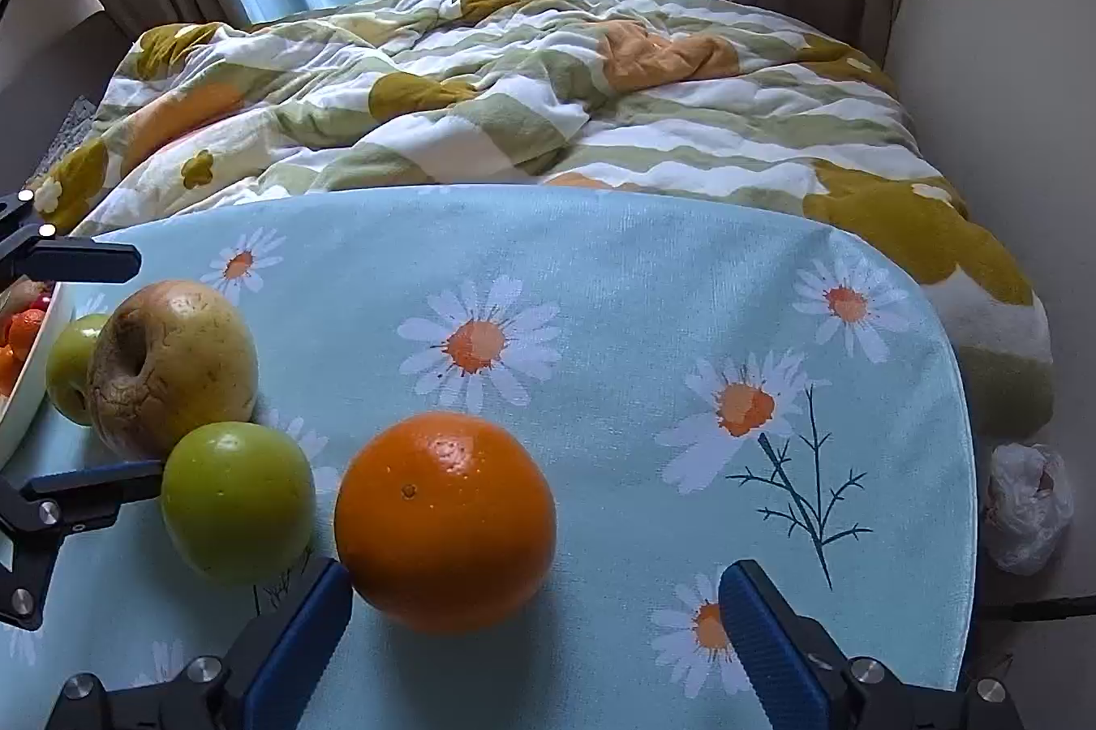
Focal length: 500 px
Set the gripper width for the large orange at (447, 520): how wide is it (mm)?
53 millimetres.
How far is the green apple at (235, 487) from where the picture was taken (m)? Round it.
0.12 metres.
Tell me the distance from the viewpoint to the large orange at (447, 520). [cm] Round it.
11 centimetres.
